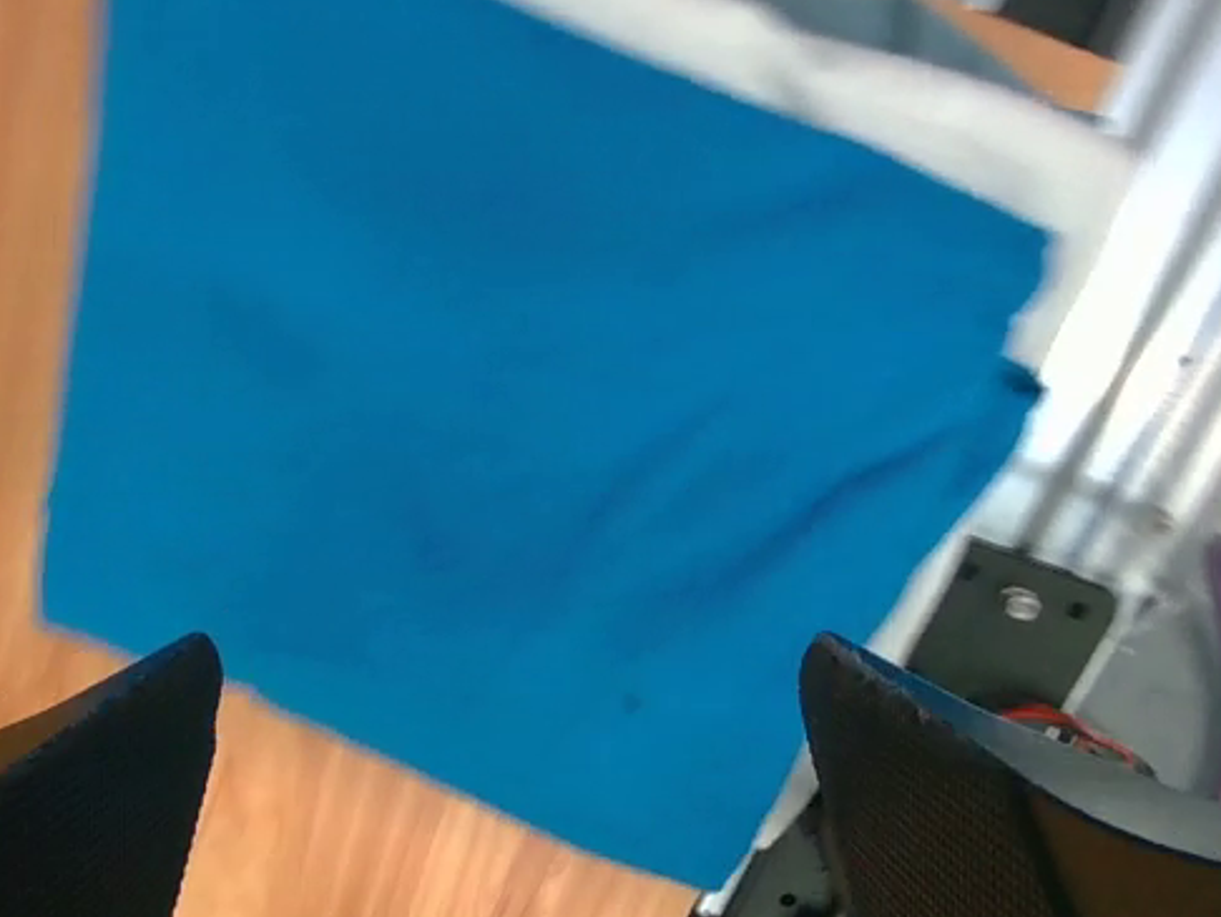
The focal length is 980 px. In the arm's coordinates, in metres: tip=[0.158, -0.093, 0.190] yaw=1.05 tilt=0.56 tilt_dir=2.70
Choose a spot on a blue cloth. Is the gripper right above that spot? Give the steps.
Blue cloth: at (526, 380)
Spot straight below the gripper: (541, 453)
Offset right in the image ≈ -0.004 m
Offset up in the image ≈ 0.021 m
Image right, in the arm's axes = (cos(yaw), sin(yaw)) = (cos(1.05), sin(1.05)) = (0.498, 0.867)
Image up, in the arm's axes = (-sin(yaw), cos(yaw)) = (-0.867, 0.498)
Move = offset right · image right + offset up · image up = -0.004 · (0.498, 0.867) + 0.021 · (-0.867, 0.498) = (-0.020, 0.007) m
New position = tip + move = (0.158, -0.093) + (-0.020, 0.007) = (0.138, -0.086) m
Length of the move = √((-0.020)² + 0.007²) = 0.021 m
Lined up (within 0.02 m)? 0.021 ≥ 0.02, so no
